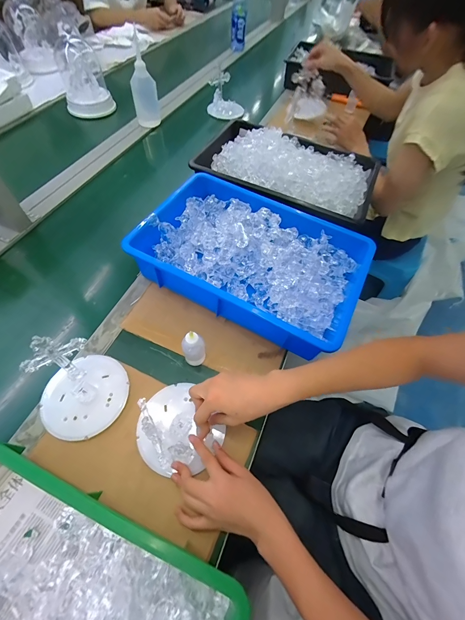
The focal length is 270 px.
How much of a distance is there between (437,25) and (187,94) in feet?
2.29

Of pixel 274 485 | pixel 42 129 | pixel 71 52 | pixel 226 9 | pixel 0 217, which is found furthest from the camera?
pixel 226 9

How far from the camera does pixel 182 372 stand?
46.5cm

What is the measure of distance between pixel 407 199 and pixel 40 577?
1.05 meters

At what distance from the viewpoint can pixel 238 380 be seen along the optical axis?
358mm

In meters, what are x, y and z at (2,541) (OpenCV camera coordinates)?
(-0.285, 0.288, 0.338)

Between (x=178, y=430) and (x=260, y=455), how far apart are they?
20.9 cm

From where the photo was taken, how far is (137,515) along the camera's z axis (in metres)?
0.36

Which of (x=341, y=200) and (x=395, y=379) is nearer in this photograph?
(x=395, y=379)

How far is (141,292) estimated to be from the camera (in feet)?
1.81

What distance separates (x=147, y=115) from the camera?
885 millimetres

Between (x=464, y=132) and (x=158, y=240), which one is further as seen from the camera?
(x=464, y=132)

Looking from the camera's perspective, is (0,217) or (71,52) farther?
(71,52)

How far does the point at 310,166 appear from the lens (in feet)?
1.98

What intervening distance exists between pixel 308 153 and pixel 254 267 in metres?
0.31

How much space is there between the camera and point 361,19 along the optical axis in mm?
1567

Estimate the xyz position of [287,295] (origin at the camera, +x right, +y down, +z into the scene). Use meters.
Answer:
(0.101, -0.027, 0.501)

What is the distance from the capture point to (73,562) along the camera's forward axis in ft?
1.02

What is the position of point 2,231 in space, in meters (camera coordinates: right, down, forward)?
(-0.534, -0.182, 0.633)

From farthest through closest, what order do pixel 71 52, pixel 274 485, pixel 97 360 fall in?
pixel 71 52
pixel 274 485
pixel 97 360

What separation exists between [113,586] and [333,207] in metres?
0.70

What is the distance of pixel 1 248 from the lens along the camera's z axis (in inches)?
23.34

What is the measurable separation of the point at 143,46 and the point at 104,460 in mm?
1884
